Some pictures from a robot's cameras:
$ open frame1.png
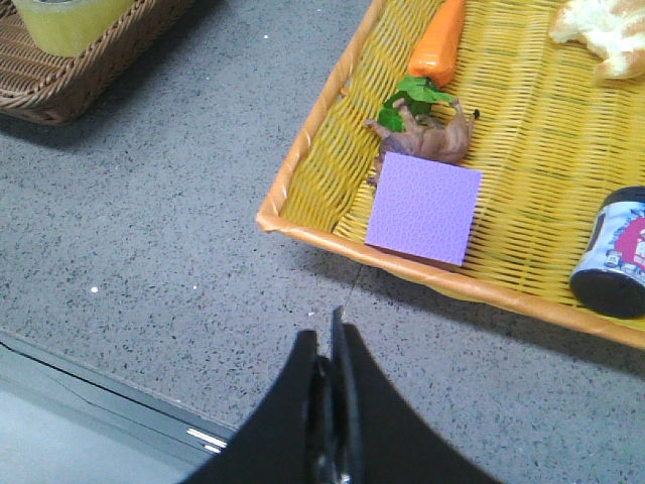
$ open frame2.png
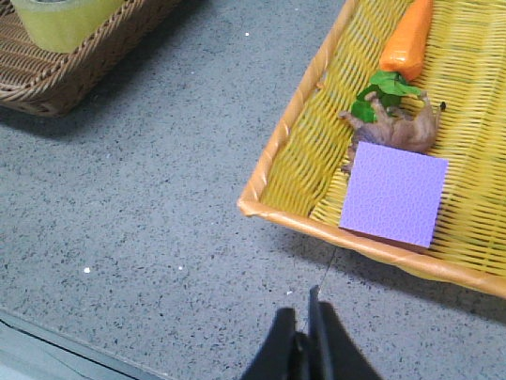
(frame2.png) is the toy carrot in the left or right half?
right
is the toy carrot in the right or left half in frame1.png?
right
